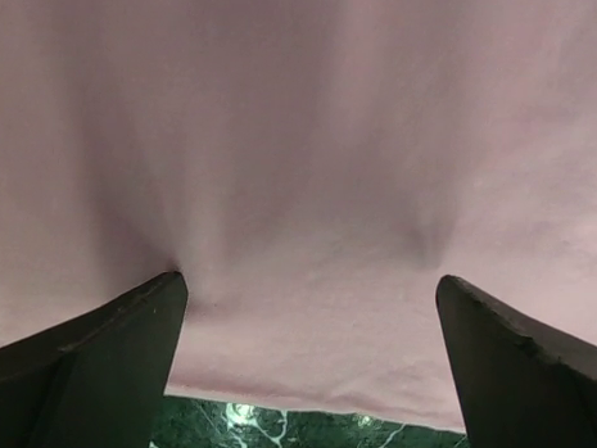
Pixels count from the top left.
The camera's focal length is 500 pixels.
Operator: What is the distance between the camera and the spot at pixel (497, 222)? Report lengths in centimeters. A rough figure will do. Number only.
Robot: 15
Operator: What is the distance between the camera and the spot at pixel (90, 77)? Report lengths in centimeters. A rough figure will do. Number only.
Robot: 12
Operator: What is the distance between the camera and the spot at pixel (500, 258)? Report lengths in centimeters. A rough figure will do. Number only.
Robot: 16
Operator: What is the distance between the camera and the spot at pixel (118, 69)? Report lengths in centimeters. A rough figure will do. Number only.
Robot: 12
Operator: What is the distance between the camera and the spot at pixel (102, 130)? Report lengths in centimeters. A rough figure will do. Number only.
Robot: 12
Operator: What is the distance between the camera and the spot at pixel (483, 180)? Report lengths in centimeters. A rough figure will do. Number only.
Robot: 14
